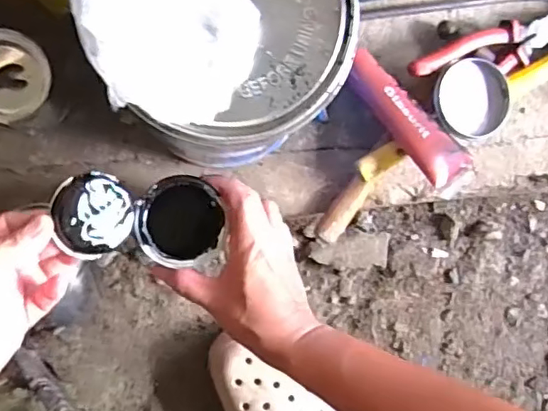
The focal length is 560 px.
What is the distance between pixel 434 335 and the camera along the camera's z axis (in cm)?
64.9

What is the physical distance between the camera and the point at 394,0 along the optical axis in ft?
1.838

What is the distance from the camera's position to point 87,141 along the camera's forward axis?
0.541 meters

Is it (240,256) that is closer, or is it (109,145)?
(240,256)

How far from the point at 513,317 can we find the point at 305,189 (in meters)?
0.310

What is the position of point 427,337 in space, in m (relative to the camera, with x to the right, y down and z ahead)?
(0.180, 0.154, 0.648)

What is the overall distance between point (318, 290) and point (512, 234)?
23.9 centimetres

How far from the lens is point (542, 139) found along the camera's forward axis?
58.7cm

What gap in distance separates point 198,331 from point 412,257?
249 millimetres

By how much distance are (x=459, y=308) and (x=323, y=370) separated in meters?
0.297

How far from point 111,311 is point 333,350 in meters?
0.290

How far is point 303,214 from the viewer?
1.887ft

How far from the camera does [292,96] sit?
0.347 metres

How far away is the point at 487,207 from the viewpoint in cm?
63.5

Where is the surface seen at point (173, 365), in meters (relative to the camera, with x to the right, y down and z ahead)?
(-0.108, 0.173, 0.614)

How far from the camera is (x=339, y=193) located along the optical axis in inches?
22.28

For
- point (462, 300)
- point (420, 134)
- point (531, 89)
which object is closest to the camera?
point (420, 134)

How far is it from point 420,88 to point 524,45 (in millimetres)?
120

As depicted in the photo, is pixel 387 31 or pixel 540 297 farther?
pixel 540 297

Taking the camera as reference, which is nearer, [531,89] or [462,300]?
[531,89]

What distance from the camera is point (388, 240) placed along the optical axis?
24.31 inches

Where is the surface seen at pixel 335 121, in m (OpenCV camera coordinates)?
(0.062, -0.085, 0.567)

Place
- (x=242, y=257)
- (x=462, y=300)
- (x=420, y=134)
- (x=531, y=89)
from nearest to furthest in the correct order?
(x=242, y=257), (x=420, y=134), (x=531, y=89), (x=462, y=300)
